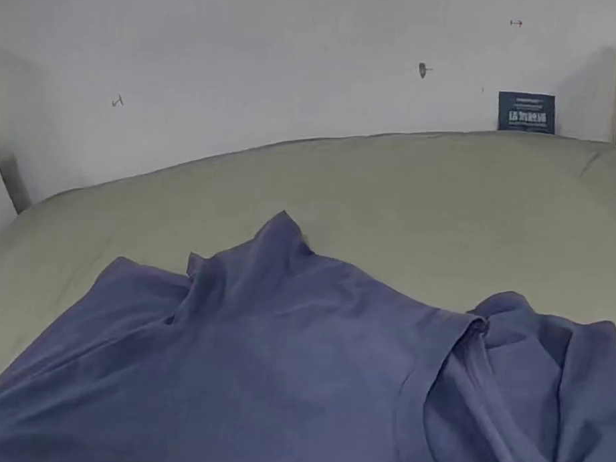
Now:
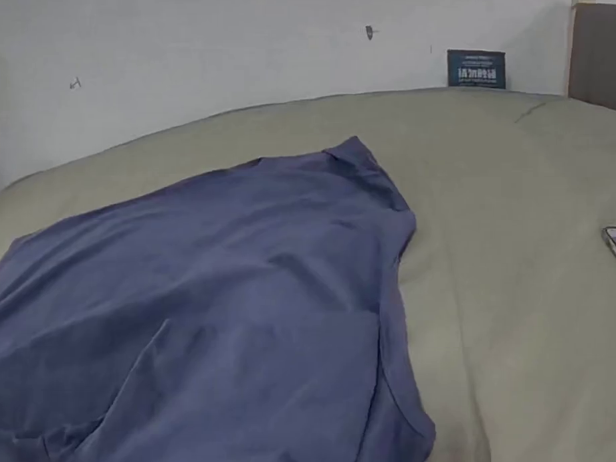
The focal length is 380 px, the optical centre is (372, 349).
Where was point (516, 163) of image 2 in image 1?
[590, 231]
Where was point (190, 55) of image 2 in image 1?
[240, 83]
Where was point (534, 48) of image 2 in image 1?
[584, 92]
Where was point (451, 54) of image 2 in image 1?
[503, 96]
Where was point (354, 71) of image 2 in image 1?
[406, 110]
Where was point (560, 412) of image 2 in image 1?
out of view
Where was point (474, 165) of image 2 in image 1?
[552, 232]
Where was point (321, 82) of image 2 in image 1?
[373, 119]
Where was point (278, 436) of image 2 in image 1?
out of view
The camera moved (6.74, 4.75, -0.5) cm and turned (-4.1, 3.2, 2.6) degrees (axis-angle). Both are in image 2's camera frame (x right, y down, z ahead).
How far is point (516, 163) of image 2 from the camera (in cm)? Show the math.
Match in image 1: (590, 231)
Lens distortion: too large to triangulate
Depth ≈ 44.9 cm
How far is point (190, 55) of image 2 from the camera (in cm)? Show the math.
Match in image 1: (240, 83)
Lens distortion: too large to triangulate
Depth ≈ 82.4 cm
